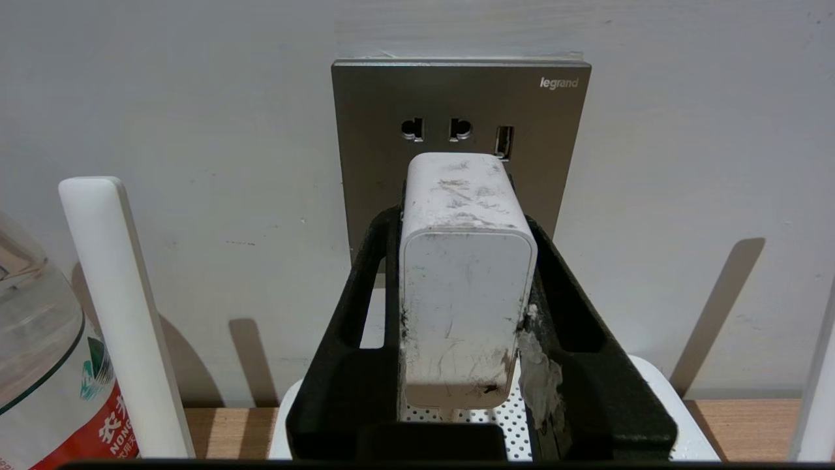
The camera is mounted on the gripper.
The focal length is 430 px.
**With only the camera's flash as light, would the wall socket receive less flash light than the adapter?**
Yes.

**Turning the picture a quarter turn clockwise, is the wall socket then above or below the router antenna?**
Below.

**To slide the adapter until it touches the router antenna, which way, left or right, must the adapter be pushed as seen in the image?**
Left.

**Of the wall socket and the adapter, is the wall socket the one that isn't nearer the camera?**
Yes.

